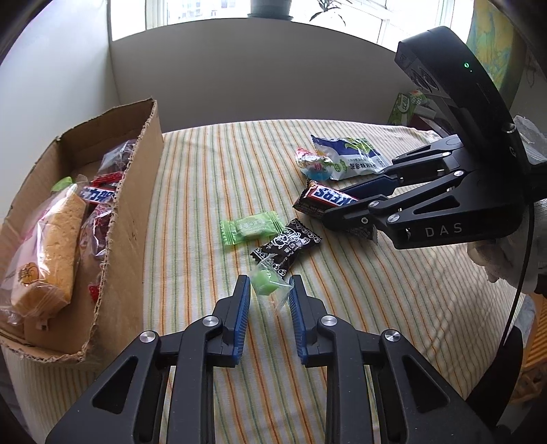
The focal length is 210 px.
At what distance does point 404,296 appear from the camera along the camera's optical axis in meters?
0.134

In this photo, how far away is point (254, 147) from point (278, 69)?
20.62 inches

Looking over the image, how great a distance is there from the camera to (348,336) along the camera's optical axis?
0.067 meters

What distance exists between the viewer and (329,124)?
29.0 cm

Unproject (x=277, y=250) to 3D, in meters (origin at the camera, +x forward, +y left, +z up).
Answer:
(0.146, -0.005, -0.016)

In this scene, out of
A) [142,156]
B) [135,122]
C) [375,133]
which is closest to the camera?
[142,156]

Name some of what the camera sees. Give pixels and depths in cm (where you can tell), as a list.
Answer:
- cardboard box (133, 212): 11.8 cm
- clear wrapper (265, 282)

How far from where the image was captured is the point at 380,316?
0.410 feet

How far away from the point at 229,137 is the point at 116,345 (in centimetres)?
24.1

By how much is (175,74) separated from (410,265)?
2.332 ft

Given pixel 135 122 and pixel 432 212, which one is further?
pixel 135 122

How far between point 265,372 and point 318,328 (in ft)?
0.183

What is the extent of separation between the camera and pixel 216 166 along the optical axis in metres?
0.204

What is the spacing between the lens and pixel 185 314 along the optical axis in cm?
11.7

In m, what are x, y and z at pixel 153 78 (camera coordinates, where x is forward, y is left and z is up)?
(0.443, 0.351, 0.451)

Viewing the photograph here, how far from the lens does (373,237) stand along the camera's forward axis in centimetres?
15.5

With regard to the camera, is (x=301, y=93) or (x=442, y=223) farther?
(x=301, y=93)

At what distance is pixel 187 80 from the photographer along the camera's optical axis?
1.614 feet
